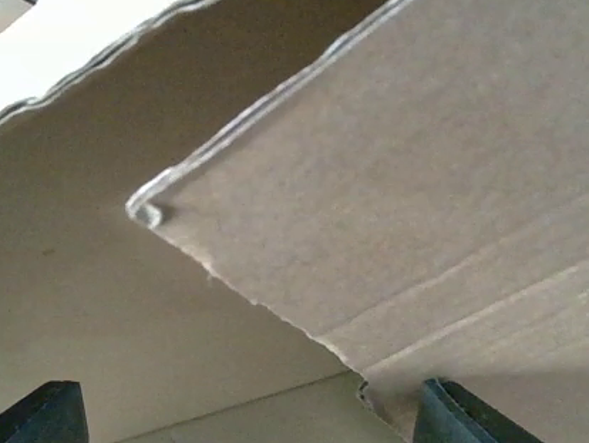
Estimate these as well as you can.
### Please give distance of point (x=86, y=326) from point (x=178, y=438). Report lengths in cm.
Around 9.5 cm.

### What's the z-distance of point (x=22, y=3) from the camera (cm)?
Around 39.7 cm.

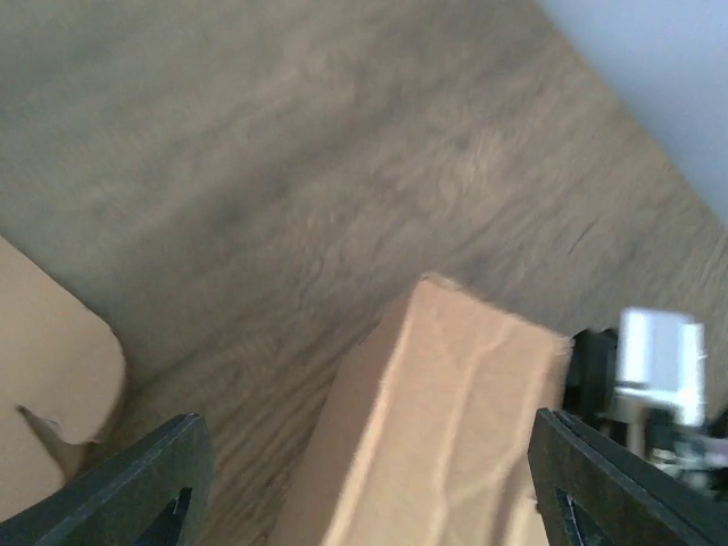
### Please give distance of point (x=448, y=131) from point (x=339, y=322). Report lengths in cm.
Around 22.2 cm.

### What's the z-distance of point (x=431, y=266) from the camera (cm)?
Around 38.2 cm.

